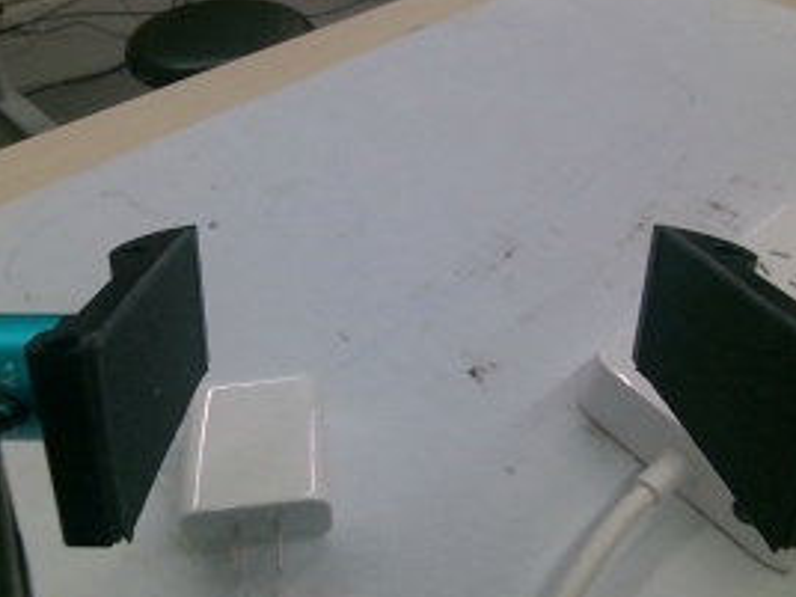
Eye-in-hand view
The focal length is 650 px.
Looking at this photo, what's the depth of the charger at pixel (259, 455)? 8.2 in
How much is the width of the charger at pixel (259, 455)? 1.7 in
